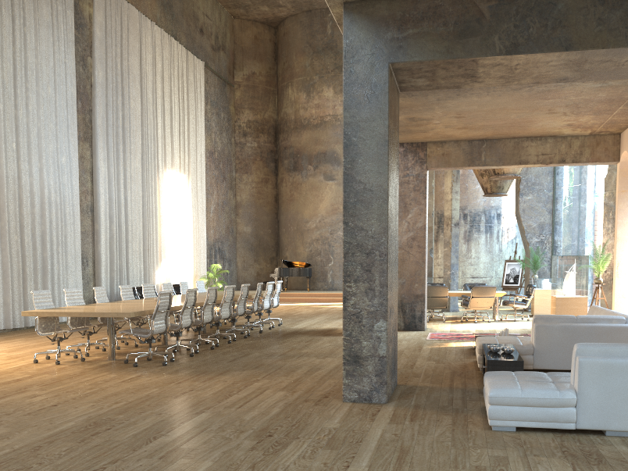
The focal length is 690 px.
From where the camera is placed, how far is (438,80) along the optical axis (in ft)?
24.2

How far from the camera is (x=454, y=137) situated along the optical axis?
13878mm

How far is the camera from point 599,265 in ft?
45.7

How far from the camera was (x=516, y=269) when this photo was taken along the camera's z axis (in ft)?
75.0

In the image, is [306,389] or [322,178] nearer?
[306,389]

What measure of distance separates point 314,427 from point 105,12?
52.7 ft

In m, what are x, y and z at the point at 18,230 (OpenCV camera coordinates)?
(-6.23, -0.11, 14.53)

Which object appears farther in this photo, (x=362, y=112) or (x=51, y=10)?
(x=51, y=10)

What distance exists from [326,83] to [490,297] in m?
15.0

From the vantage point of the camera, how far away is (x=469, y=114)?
38.7 ft

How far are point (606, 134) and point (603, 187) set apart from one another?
1047 inches

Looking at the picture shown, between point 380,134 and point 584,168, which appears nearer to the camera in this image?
point 380,134

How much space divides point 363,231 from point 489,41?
2061 millimetres

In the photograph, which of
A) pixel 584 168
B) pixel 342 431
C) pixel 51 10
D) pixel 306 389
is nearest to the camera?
pixel 342 431

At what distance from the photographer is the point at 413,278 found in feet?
46.7

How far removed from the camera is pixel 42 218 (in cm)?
1541

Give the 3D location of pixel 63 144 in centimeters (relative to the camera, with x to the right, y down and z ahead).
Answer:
(-586, -211, 1644)

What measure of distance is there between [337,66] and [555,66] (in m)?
22.3

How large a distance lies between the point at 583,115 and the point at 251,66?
20.0m

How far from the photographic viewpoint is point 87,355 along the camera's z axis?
10.2 m

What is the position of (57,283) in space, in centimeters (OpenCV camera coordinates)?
(-597, 111, 1590)

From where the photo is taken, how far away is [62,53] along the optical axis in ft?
54.5

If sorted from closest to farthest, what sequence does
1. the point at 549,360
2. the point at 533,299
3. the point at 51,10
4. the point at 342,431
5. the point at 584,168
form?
the point at 342,431 < the point at 549,360 < the point at 51,10 < the point at 533,299 < the point at 584,168
